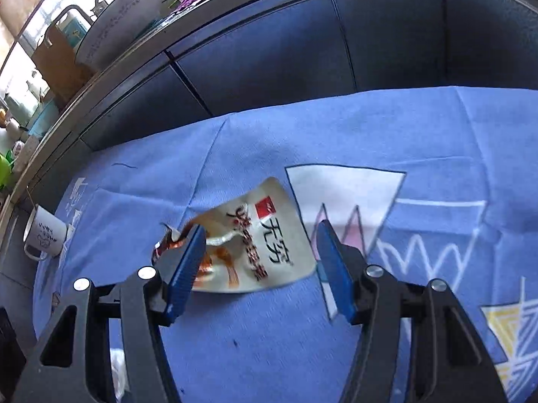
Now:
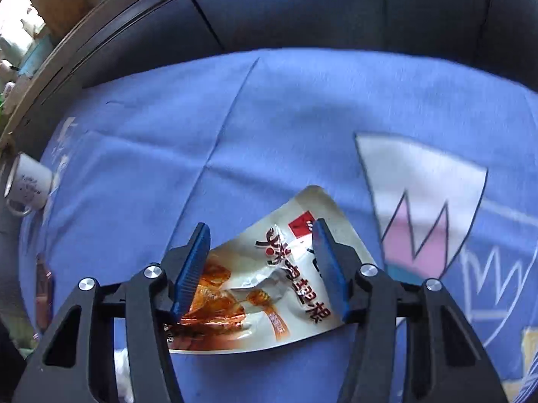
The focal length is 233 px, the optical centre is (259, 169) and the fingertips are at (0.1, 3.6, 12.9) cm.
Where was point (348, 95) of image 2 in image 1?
[282, 139]
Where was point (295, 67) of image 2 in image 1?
[250, 124]
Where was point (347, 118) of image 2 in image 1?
[281, 158]
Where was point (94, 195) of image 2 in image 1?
[106, 239]
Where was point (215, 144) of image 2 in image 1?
[194, 190]
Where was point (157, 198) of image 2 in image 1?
[152, 236]
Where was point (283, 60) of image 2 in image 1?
[242, 119]
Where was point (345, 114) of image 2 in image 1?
[279, 154]
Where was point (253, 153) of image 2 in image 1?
[219, 194]
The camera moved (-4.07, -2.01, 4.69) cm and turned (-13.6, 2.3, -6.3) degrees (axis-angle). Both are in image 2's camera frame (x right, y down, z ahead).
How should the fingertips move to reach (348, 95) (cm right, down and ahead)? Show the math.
In image 1: (282, 139)
Lens distortion: too large to triangulate
Estimated depth ≈ 14.2 cm
Right of the camera ≈ 5.9 cm
Down from the camera ≈ -5.0 cm
From the fingertips = (right, down, depth) − fingertips = (5.9, -5.0, 14.2) − (0.1, 3.6, 12.9) = (5.8, -8.6, 1.3) cm
Would the fingertips close on that exact spot? no
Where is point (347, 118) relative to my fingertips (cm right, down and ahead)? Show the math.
In image 1: (281, 158)
Lens distortion: too large to triangulate
Estimated depth ≈ 13.5 cm
Right of the camera ≈ 5.5 cm
Down from the camera ≈ -3.2 cm
From the fingertips = (right, down, depth) − fingertips = (5.5, -3.2, 13.5) − (0.1, 3.6, 12.9) = (5.4, -6.8, 0.6) cm
Would the fingertips close on that exact spot? no
